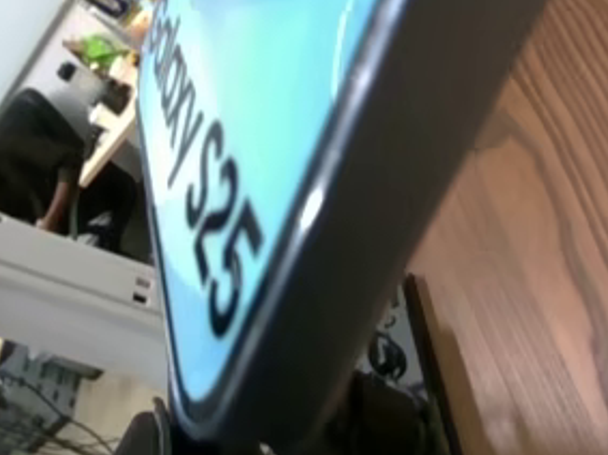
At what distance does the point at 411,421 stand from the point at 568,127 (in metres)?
0.240

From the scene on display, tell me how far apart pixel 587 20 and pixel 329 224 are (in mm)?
593

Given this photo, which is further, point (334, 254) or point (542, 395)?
point (542, 395)

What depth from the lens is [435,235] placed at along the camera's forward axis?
0.589 metres

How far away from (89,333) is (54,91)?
230.6 cm

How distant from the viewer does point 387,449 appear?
0.441 m

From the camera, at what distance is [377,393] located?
45.1 cm

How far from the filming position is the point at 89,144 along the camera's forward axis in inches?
94.59

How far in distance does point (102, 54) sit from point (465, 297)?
2.018 metres

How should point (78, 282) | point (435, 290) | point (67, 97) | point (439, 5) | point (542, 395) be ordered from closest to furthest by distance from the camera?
point (439, 5) → point (78, 282) → point (542, 395) → point (435, 290) → point (67, 97)

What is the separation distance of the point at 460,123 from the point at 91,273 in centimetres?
34.7

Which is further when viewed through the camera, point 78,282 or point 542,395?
point 542,395

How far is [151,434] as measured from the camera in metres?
0.082

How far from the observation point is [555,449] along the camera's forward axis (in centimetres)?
42.2

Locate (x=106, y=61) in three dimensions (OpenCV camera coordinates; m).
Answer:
(-0.667, -0.563, 2.262)

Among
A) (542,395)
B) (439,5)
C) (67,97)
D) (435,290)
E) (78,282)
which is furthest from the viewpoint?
(67,97)

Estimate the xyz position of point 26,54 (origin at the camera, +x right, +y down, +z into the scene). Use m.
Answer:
(-1.037, -0.649, 2.461)

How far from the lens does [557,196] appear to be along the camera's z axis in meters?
0.510

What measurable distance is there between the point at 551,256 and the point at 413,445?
0.503 ft

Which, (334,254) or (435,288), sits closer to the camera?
(334,254)

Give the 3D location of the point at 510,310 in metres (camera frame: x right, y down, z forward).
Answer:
(0.134, 0.054, 0.494)

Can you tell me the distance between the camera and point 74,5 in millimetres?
2361

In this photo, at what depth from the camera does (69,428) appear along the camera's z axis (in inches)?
115.35
